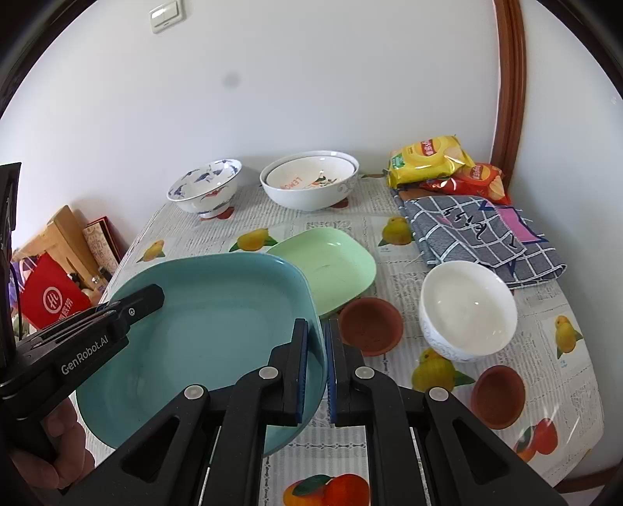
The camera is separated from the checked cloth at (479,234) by 323 mm.
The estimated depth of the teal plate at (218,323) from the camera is 147 mm.
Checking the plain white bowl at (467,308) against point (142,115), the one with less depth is the plain white bowl at (467,308).
